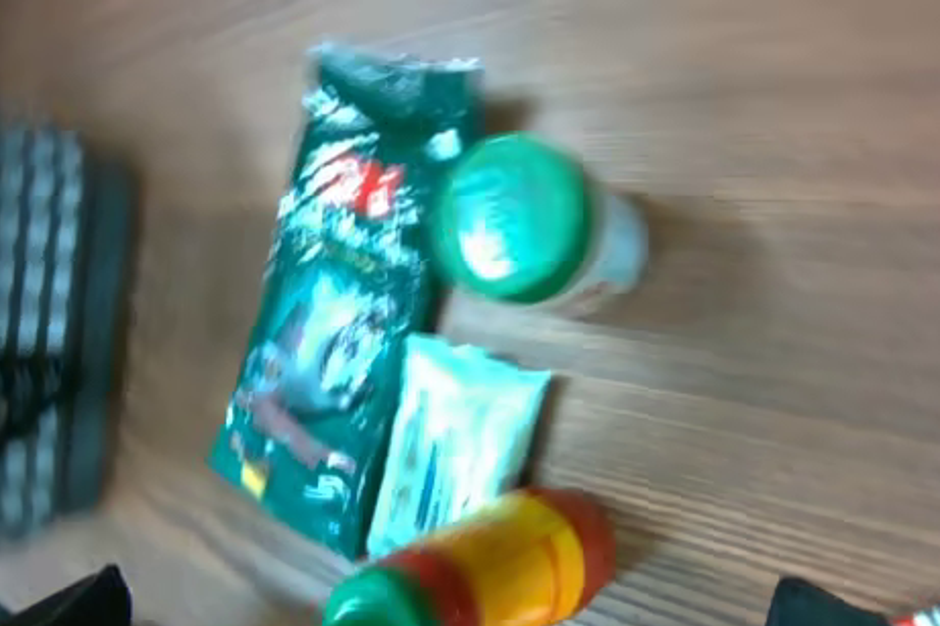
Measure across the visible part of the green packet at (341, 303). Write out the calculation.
Physical size ≈ 28.9 cm
Opposite edges: (285, 523), (405, 59)
Apparent size = √((405 − 285)² + (523 − 59)²) = 479 px
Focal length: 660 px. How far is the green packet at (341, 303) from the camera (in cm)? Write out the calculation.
Depth = focal length × physical size ÷ apparent size = 660 × 28.9 ÷ 479 = 39.8 cm
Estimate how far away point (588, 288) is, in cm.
27.6
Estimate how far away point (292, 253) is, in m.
0.43
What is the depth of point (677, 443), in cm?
30.3
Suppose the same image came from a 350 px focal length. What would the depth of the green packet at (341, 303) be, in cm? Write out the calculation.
Depth = focal length × physical size ÷ apparent size = 350 × 28.9 ÷ 479 = 21.1 cm
